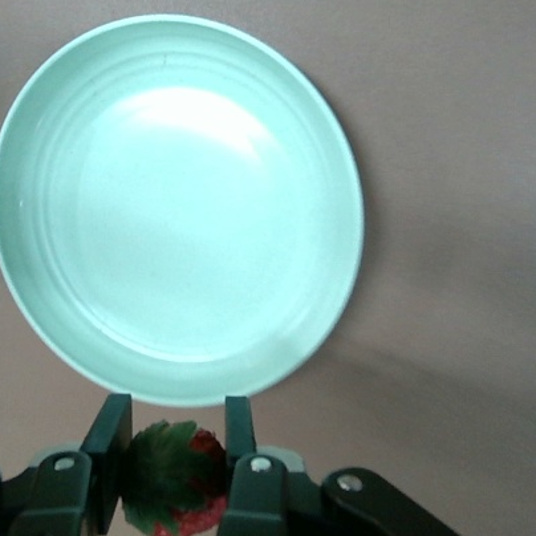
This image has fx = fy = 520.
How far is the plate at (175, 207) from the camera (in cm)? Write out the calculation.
Physical size ≈ 19.6 cm
Edges: (176, 16), (176, 405)
Size in the image = 405 - 16 = 389 px
Distance from the camera = focal length × physical size / size in the image = 520 × 19.6 / 389 = 26.2 cm
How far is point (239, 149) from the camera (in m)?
0.263
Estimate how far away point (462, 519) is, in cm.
27.5
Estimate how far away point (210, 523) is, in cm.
13.7
